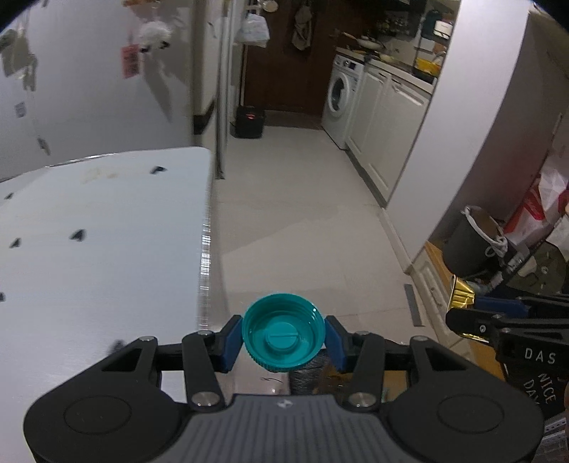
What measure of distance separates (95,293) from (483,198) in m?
1.396

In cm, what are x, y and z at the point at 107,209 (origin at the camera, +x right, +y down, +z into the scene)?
(-28.6, -8.2, 35.5)

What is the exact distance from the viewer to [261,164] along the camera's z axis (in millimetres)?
1890

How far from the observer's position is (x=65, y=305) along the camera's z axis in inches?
9.58

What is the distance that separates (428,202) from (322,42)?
2.144 m

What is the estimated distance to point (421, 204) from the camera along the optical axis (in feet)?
4.024

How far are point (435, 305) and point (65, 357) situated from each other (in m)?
1.358

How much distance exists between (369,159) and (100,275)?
6.210 ft

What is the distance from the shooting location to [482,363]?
797mm

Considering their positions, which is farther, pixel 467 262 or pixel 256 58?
pixel 256 58

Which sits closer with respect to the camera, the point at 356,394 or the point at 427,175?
the point at 356,394

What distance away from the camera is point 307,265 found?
1.324m

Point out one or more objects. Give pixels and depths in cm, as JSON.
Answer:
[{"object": "white table", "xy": [100, 242], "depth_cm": 31.1}, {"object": "white bag liner", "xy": [499, 244], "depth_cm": 84.9}, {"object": "washing machine", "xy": [340, 96], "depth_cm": 203.8}, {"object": "teal bottle cap", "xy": [283, 331], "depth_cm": 14.4}]

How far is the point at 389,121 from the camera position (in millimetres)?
1441

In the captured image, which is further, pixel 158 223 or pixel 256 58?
pixel 256 58

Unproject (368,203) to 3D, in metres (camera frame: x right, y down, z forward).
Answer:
(0.575, -0.392, 1.738)

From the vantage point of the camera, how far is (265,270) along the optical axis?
50.10 inches

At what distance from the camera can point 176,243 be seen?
33.0cm
